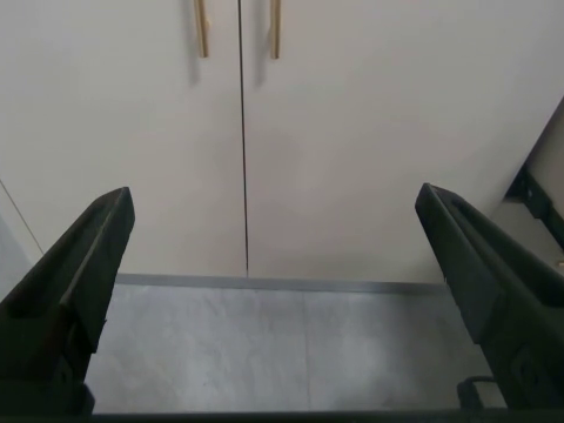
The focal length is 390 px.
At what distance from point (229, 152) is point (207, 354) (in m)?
0.471

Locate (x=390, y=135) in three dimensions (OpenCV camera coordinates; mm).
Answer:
(157, -110, 578)

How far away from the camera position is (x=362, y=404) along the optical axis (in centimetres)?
75.4

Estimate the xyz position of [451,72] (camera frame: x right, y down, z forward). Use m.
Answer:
(0.216, -0.178, 0.512)

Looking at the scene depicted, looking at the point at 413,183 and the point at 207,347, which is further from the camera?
the point at 207,347

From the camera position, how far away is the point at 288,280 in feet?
2.995

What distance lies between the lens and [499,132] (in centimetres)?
57.7

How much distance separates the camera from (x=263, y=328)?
873mm

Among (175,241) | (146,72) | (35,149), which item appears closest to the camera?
(146,72)

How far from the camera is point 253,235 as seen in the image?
2.396 feet

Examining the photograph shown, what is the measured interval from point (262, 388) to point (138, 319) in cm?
33.2

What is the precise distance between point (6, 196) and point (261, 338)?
1.914 feet

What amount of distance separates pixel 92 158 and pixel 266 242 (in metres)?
0.344

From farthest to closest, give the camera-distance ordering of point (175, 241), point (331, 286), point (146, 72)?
point (331, 286), point (175, 241), point (146, 72)

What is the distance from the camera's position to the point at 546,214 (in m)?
0.592

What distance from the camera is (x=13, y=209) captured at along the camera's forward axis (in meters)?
0.669

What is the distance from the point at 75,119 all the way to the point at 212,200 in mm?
247

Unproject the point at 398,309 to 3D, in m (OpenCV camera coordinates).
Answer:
(0.271, 0.230, 0.918)

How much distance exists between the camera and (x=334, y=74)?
20.09 inches

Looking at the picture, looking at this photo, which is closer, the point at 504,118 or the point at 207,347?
the point at 504,118

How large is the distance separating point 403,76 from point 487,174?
0.761 ft

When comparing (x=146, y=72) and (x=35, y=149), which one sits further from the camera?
(x=35, y=149)

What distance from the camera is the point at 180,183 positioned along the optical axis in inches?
25.04
